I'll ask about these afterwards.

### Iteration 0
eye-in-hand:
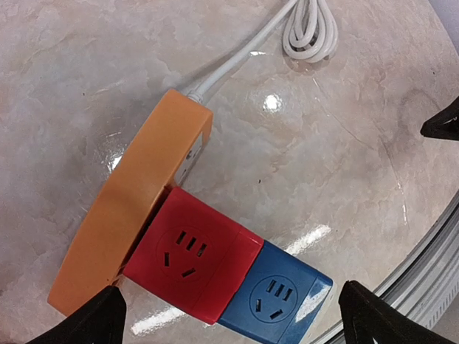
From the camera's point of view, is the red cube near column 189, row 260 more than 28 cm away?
no

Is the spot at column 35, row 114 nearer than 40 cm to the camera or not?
yes


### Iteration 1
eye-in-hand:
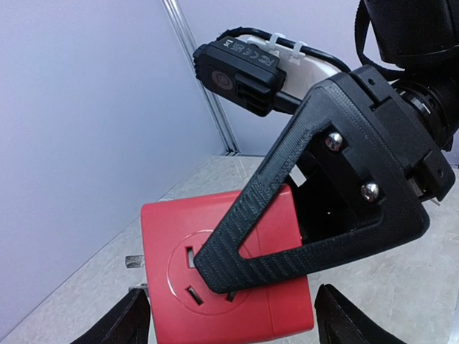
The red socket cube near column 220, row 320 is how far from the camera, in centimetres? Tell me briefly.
Roughly 8.1 cm.

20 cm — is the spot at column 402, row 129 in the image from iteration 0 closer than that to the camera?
no


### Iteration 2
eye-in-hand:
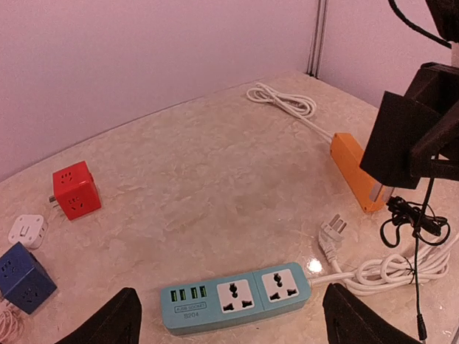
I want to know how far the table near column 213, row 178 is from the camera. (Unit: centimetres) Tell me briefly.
Approximately 42.4 cm.

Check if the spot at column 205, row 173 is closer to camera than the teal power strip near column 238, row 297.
no

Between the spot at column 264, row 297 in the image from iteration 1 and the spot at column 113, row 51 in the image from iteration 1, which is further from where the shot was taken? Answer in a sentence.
The spot at column 113, row 51 in the image from iteration 1 is farther.

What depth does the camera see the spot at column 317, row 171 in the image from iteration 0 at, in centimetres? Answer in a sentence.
The spot at column 317, row 171 in the image from iteration 0 sits about 23.2 cm away.

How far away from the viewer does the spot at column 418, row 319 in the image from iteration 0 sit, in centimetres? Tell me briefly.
26.0 cm.

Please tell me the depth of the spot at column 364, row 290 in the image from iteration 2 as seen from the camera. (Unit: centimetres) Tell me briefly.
It's 26.8 cm away.

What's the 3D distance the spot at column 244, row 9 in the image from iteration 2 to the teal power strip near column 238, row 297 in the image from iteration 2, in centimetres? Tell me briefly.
Around 63.1 cm, point to point.

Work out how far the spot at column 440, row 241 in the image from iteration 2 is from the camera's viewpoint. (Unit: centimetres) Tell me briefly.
Looks like 30.5 cm.

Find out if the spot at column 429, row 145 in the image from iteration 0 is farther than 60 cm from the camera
no

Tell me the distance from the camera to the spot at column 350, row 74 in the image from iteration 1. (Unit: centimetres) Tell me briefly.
Close to 8.8 cm.

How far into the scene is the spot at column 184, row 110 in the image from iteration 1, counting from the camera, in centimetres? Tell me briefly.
Estimated at 75.4 cm.

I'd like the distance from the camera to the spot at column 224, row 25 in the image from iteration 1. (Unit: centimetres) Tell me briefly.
Estimated at 62.9 cm.

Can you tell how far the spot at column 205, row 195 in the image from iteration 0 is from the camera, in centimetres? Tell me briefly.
Close to 20.1 cm.

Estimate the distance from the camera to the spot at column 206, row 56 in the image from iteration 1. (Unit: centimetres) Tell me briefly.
Roughly 13.7 cm.

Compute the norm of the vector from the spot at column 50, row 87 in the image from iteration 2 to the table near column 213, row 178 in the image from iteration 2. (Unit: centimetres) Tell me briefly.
I'd say 36.6 cm.

